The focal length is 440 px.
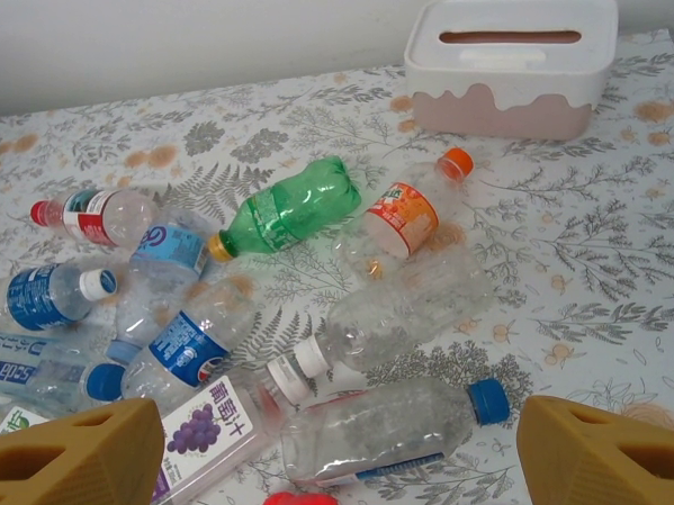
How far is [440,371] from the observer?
1.194ft

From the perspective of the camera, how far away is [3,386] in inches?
15.14

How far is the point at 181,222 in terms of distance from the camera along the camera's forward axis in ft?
1.505

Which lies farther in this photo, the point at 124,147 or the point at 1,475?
the point at 124,147

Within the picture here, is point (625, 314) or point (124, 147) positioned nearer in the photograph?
point (625, 314)

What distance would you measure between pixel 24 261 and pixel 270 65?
0.422 m

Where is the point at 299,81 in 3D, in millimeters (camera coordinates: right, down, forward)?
(-50, -233, 605)

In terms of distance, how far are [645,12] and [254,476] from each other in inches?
26.30

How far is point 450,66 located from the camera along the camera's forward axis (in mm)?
427

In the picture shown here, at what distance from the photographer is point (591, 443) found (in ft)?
0.226

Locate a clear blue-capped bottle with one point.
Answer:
(387, 433)

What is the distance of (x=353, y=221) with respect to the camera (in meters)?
0.463

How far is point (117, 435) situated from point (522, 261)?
383mm

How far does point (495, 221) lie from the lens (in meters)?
0.426

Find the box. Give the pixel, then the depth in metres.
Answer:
[511,62], 0.411 metres

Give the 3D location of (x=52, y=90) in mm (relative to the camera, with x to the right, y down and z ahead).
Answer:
(-474, -270, 735)

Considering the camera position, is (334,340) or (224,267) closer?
(334,340)

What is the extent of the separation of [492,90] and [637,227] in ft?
0.596

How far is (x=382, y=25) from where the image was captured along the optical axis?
0.593m
